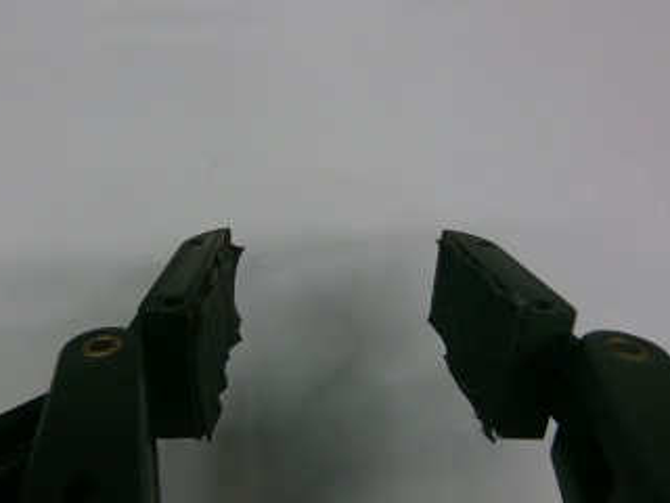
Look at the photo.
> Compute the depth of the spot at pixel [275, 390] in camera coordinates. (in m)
0.117
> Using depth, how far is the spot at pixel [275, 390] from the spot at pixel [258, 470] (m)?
0.019
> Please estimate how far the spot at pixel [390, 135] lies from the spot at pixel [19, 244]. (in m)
0.127
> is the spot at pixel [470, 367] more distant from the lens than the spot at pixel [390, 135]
no
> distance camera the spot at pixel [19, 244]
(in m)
0.127
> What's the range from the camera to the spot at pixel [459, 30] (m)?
0.205
